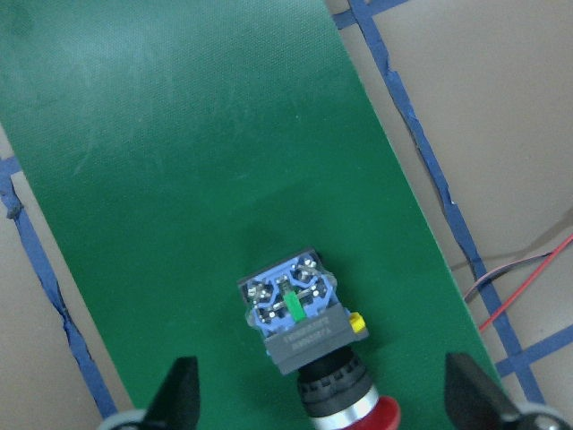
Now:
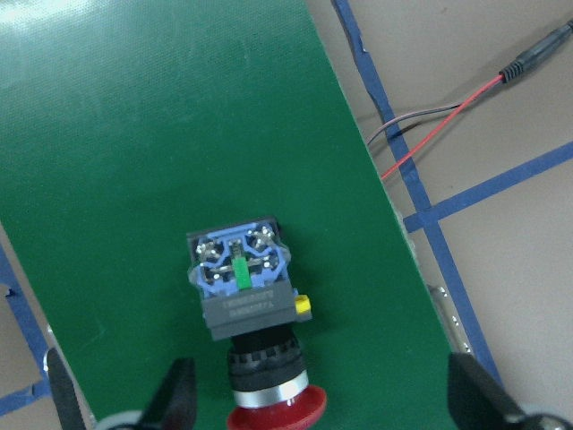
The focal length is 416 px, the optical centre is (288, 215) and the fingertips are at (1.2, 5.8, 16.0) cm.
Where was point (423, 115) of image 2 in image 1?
[511, 263]
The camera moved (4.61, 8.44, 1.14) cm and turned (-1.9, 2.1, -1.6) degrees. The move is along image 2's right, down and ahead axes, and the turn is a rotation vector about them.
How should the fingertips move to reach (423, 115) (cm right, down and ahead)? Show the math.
In image 1: (511, 263)
Lens distortion: small
With the camera's turn undone = (511, 263) rotated by (1.9, -2.1, 1.6) degrees = (490, 254)
Shift in y = 254 - 115 = 139 px
Pixels from centre = 254 - 215 = 39 px
Depth = (focal length × move down - pixels from centre × move ahead) / shift = (416 × 8.44 - 39 × 1.14) / 139 = (3511.04 - 44.46) / 139 = 3466.58 / 139 = 24.9 cm
Right of the camera = (x - centre x) × depth / focal length = (423 - 288) × 24.9 / 416 = 8.1 cm
Down from the camera = (y - centre y) × depth / focal length = (115 - 215) × 24.9 / 416 = -6.0 cm
From the fingertips = (right, down, depth) - fingertips = (8.1, -6.0, 24.9) - (1.2, 5.8, 16.0) = (6.9, -11.8, 8.9) cm
Between the fingers? no
